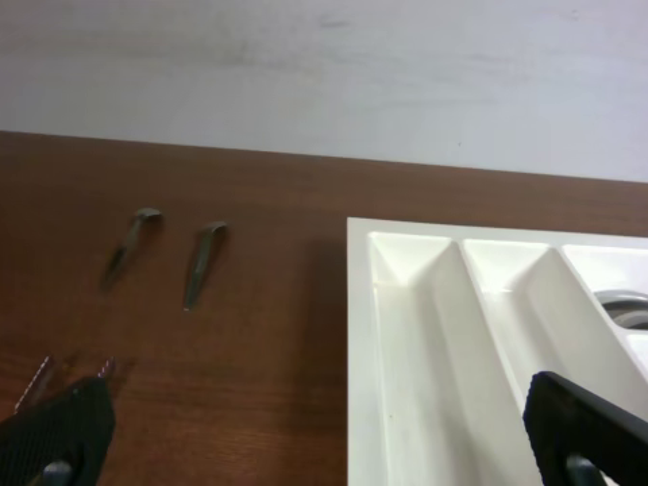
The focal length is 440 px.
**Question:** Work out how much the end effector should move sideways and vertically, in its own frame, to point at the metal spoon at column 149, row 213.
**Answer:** It's 18.1 centimeters to the left and 10.0 centimeters down in the gripper's frame.

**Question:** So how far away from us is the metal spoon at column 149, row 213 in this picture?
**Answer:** Somewhere near 45.6 centimeters.

